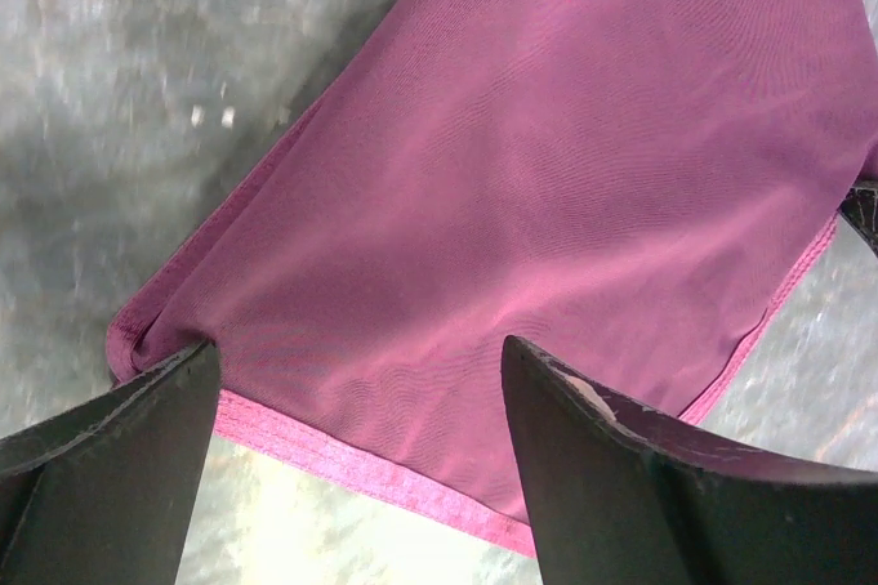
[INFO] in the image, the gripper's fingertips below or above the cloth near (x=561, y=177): Below.
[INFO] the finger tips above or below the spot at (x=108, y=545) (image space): Above.
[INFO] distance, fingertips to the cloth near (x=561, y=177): 0.09 meters.
